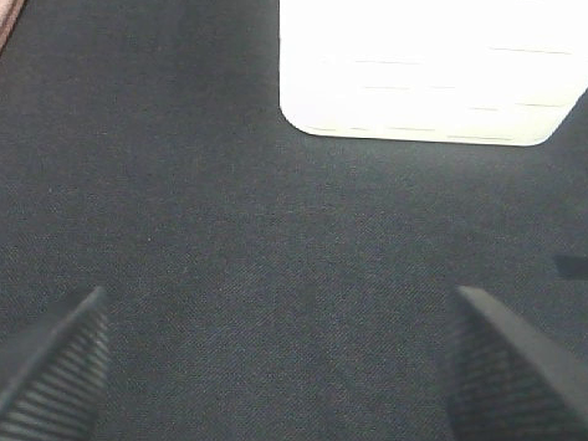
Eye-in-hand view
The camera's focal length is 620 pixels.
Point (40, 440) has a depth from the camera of 91mm.
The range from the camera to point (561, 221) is 464mm.
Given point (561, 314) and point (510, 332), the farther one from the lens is point (561, 314).
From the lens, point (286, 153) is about 471mm away.
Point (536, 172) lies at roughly 489mm from the camera.
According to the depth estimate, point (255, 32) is 545mm from the camera.
